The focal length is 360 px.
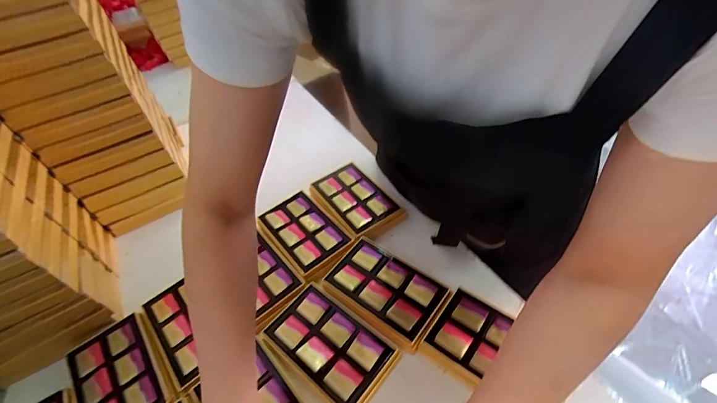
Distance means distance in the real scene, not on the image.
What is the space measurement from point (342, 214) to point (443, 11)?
45.8 centimetres

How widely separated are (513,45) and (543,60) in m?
0.020

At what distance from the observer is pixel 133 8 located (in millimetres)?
1537

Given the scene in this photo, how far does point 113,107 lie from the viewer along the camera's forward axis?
0.571 metres

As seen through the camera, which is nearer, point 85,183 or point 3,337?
point 3,337

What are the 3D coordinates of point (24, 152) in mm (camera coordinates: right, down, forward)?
(-497, -72, 536)

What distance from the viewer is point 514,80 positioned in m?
0.230

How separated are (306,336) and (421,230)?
0.259 m

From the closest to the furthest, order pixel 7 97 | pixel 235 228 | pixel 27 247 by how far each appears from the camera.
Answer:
pixel 235 228
pixel 27 247
pixel 7 97

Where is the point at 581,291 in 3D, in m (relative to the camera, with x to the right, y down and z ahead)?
(0.183, 0.074, 0.296)

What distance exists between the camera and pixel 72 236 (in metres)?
0.553

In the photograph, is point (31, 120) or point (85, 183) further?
point (85, 183)

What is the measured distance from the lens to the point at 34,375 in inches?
21.14

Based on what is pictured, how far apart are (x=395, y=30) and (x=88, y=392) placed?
571 millimetres

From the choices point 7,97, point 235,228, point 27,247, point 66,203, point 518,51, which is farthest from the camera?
point 66,203

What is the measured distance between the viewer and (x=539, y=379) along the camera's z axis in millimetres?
281

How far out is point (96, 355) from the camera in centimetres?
49.6

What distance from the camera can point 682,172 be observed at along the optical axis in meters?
0.220

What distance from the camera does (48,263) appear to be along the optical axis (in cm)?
45.7

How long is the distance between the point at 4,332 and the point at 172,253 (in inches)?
10.05

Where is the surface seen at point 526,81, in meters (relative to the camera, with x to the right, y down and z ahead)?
(0.106, -0.076, 0.228)

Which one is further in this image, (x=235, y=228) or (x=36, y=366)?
(x=36, y=366)

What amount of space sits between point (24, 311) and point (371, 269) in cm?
46.5
